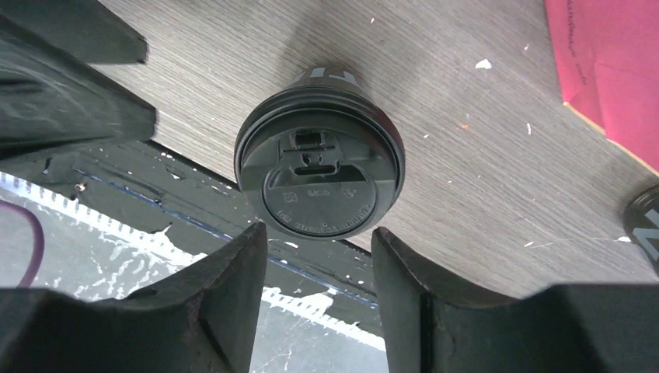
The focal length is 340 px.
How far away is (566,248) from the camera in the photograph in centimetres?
32.1

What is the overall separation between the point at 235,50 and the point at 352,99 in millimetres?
127

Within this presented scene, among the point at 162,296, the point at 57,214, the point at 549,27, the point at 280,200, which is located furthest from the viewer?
the point at 57,214

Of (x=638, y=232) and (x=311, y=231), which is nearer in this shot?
(x=311, y=231)

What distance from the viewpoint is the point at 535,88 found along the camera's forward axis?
0.780 ft

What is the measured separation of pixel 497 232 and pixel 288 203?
23.1cm

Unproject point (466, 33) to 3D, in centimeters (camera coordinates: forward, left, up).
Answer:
(22.1, -9.3, 10.4)

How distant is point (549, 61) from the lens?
0.227 metres

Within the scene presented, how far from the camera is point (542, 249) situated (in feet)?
1.063

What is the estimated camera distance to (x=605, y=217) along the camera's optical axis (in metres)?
0.297

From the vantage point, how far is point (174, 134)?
279 millimetres

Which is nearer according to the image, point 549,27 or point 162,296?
point 162,296

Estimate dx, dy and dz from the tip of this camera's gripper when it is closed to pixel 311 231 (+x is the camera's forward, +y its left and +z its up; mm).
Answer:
(40, 5, -5)

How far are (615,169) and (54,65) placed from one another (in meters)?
0.360

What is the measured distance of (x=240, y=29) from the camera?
0.752ft

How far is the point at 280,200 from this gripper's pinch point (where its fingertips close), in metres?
0.036

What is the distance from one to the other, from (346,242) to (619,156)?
23.8cm

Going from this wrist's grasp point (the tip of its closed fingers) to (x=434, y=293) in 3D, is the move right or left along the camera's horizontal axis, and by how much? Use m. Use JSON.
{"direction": "right", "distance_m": 0.027}

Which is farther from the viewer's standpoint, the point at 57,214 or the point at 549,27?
the point at 57,214

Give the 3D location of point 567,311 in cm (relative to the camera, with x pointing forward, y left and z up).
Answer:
(3.3, -2.4, -1.2)

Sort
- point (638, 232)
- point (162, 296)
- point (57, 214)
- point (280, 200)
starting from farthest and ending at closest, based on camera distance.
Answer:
point (57, 214), point (638, 232), point (280, 200), point (162, 296)

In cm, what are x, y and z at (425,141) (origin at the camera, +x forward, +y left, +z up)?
(26.7, -8.0, 4.0)

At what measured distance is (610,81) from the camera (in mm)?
171

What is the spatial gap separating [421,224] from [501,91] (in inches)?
5.22

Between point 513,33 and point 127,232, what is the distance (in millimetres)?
380

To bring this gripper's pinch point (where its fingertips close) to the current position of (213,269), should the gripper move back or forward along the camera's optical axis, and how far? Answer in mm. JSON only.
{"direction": "back", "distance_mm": 57}

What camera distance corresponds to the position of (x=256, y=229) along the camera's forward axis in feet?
0.437
